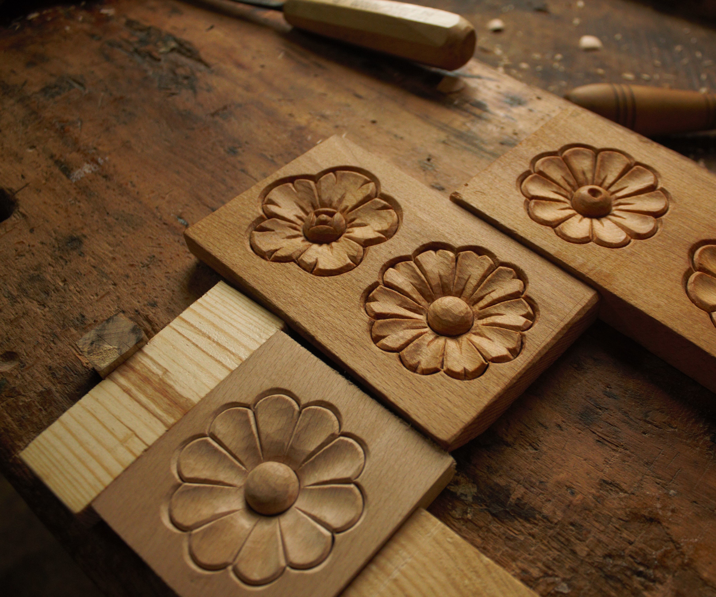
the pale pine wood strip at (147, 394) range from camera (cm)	34
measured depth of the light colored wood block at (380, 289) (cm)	37
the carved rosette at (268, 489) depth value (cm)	31
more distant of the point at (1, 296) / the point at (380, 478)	point at (1, 296)
